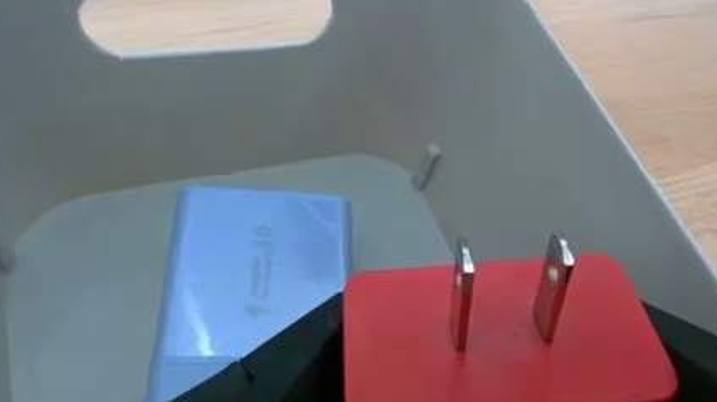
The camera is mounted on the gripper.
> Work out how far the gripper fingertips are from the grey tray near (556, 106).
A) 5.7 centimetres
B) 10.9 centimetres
A) 5.7 centimetres
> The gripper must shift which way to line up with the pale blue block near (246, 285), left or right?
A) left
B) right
A) left
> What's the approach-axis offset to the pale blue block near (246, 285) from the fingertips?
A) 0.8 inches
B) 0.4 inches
A) 0.8 inches
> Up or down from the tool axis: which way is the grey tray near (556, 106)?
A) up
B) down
A) up
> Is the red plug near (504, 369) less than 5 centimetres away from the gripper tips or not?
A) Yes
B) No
A) Yes
